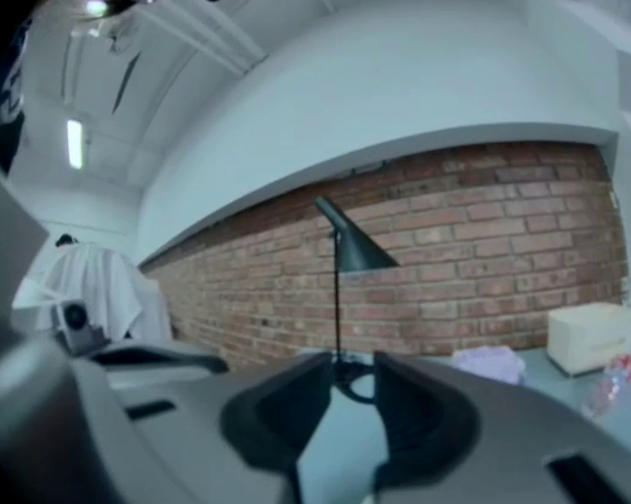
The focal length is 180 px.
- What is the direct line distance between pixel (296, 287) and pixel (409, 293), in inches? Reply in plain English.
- Just about 17.2 inches.
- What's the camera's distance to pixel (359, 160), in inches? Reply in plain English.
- The depth is 22.3 inches.
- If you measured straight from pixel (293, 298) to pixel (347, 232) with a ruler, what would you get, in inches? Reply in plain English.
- They're about 17.5 inches apart.
